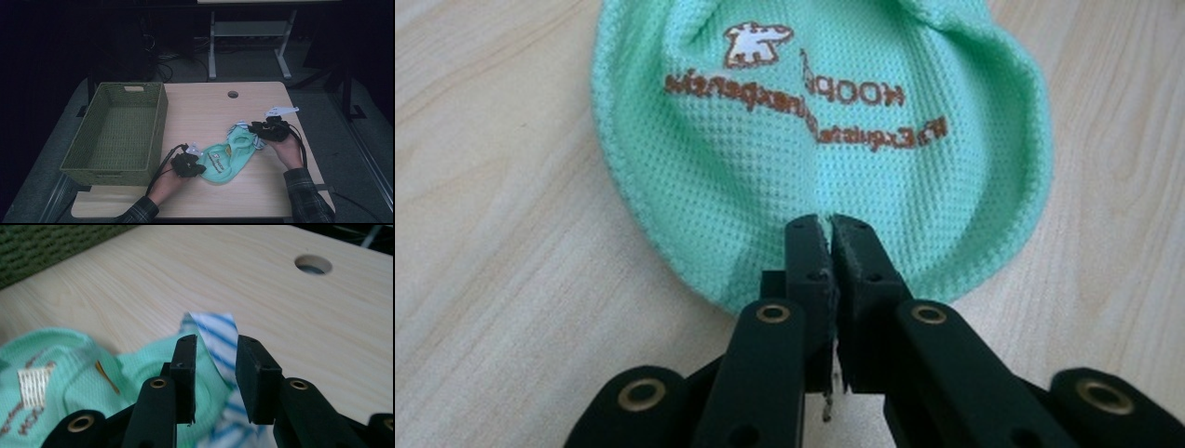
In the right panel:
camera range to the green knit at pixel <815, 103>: 112 mm
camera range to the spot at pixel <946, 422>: 52 mm
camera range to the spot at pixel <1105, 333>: 122 mm
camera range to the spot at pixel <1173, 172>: 147 mm
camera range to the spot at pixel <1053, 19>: 166 mm
